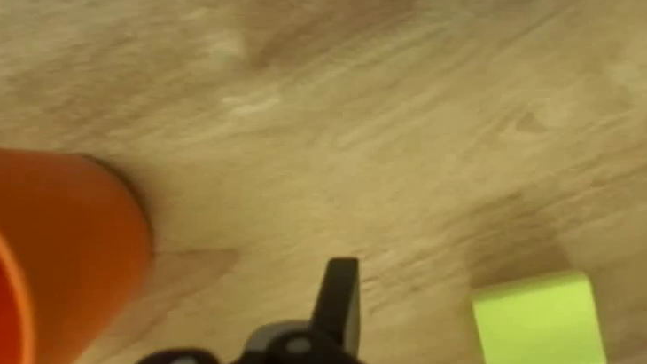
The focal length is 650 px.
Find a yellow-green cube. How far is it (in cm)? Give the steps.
Location: (540, 332)
Edges: (479, 342), (597, 317)
Size in the image = sqrt((597 - 479)^2 + (342 - 317)^2) = 121 px
True size ≈ 3.4 cm
Depth = focal length * true size / size in the image = 650 * 3.4 / 121 = 18.3 cm
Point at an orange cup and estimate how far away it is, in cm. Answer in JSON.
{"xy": [81, 223], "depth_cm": 16.5}
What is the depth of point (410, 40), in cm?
20.1
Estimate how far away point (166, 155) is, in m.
0.210
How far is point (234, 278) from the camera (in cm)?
21.6
